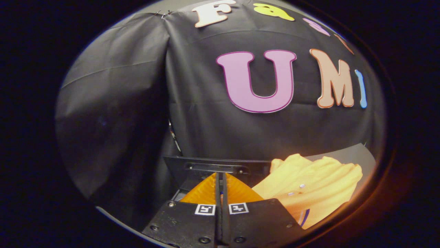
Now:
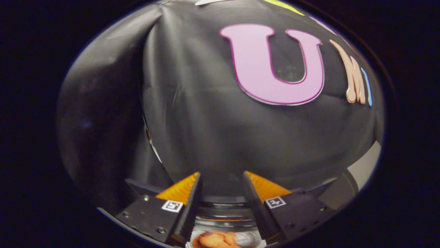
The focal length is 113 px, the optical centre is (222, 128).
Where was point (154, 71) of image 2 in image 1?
[175, 91]
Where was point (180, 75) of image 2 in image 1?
[193, 94]
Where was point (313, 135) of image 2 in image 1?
[289, 134]
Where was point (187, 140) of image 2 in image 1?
[198, 136]
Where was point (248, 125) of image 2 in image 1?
[238, 126]
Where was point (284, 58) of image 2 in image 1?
[262, 79]
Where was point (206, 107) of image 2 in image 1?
[210, 115]
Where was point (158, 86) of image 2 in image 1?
[179, 102]
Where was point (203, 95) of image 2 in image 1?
[208, 107]
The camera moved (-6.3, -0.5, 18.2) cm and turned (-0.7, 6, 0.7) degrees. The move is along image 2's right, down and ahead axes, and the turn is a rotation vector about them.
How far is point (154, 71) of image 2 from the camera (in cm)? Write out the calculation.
Same point in image 1: (175, 91)
Lens distortion: too large to triangulate
Depth ≈ 23.5 cm
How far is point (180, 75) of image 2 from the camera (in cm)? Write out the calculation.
Same point in image 1: (193, 94)
Lens distortion: too large to triangulate
Depth ≈ 28.4 cm
